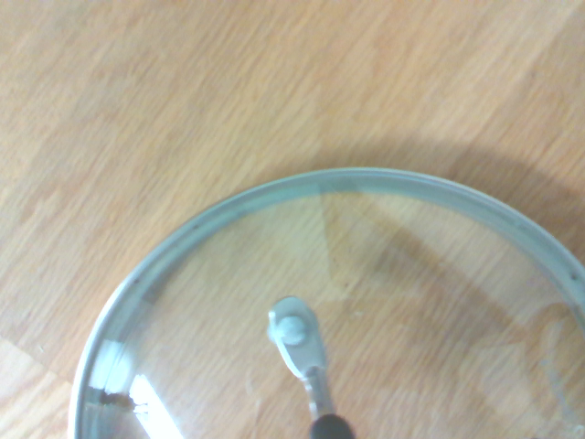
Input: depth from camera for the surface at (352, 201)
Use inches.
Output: approx. 7 inches
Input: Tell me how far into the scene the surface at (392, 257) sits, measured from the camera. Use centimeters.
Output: approx. 17 centimeters
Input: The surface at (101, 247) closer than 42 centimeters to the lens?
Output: yes
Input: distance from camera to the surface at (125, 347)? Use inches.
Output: approx. 7 inches
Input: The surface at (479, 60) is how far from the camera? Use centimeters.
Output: approx. 16 centimeters
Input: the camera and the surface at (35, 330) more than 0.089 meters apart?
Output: yes
